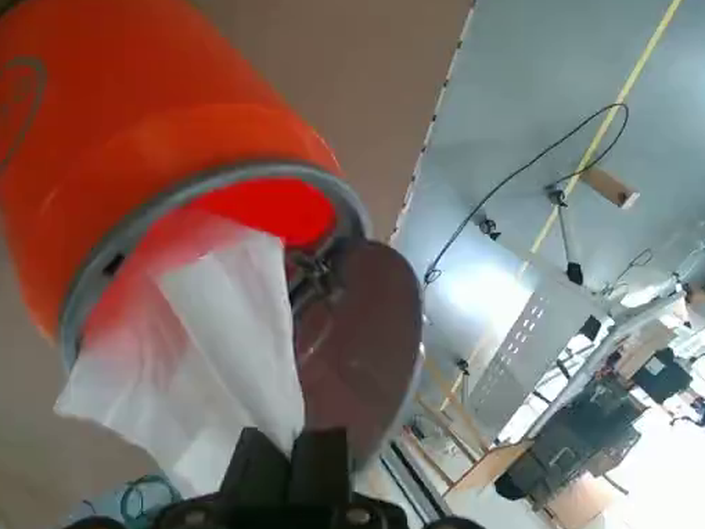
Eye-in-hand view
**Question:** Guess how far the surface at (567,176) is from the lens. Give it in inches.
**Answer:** around 99.6 in

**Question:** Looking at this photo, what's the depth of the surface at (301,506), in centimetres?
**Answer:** around 10.6 cm

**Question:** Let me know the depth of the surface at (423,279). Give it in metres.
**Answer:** around 2.413 m

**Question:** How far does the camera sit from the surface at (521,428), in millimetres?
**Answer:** around 2913 mm

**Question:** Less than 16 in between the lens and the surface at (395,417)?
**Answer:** yes

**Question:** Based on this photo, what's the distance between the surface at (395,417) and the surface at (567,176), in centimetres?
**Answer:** around 255.3 cm

